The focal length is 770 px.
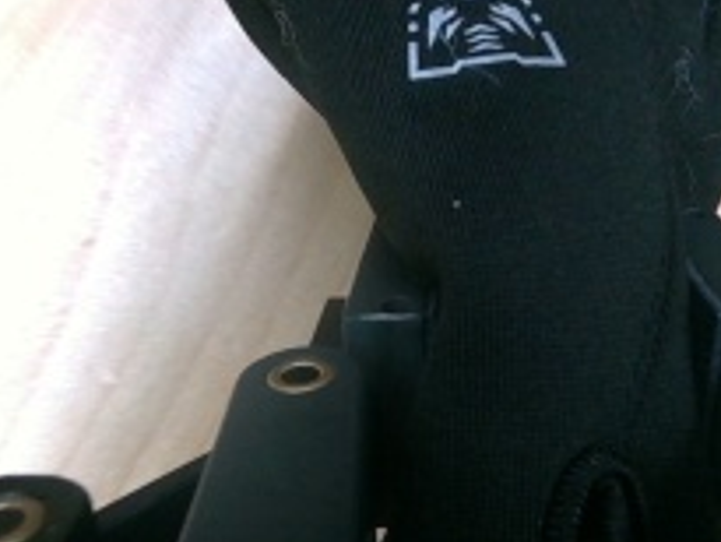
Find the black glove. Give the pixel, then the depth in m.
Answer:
[532,149], 0.086 m

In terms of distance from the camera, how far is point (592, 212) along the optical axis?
3.27 inches

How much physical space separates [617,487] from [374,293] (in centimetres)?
3.4

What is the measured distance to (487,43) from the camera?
8.9 centimetres

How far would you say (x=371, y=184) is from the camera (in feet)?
0.308

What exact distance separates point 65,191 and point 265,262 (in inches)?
1.71

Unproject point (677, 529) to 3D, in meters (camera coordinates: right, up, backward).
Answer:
(0.033, -0.027, -0.076)

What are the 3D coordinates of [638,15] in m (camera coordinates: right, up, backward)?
(0.034, 0.032, -0.090)

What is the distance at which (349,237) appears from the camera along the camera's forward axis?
0.170m

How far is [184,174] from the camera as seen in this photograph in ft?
0.565

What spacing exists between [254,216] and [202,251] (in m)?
0.013

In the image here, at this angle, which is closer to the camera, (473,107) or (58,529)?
(58,529)

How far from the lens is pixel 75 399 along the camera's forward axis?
0.160 m

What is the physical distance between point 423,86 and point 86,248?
0.101 metres

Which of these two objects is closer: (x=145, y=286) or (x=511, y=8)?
(x=511, y=8)

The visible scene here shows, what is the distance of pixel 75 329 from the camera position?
164mm

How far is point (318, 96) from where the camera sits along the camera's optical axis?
0.096 meters
